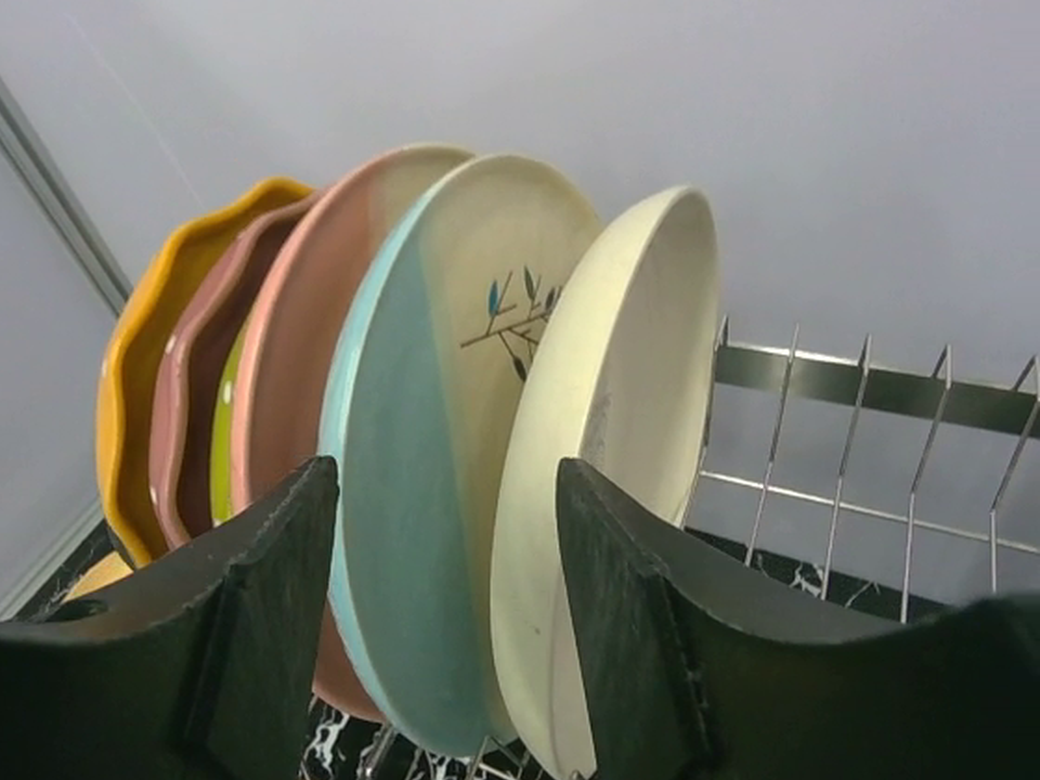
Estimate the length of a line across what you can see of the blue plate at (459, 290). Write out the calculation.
Physical size ≈ 17.1 cm
Edges: (392, 722), (489, 157)
Size in the image = √((489 − 392)² + (722 − 157)²) = 573 px
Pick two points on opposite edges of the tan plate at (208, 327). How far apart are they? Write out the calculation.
Physical size ≈ 10.5 cm
Edges: (159, 524), (258, 218)
Size in the image = √((258 − 159)² + (524 − 218)²) = 322 px
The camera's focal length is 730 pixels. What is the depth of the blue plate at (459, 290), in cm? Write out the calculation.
Depth = focal length × physical size ÷ size in the image = 730 × 17.1 ÷ 573 = 21.8 cm
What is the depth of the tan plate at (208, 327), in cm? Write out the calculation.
Depth = focal length × physical size ÷ size in the image = 730 × 10.5 ÷ 322 = 23.8 cm
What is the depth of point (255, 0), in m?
0.487
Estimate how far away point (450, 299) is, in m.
0.224
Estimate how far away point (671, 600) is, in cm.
7.8
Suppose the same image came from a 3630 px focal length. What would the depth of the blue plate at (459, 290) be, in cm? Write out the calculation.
Depth = focal length × physical size ÷ size in the image = 3630 × 17.1 ÷ 573 = 108.3 cm
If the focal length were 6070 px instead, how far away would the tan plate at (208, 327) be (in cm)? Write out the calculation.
Depth = focal length × physical size ÷ size in the image = 6070 × 10.5 ÷ 322 = 197.9 cm
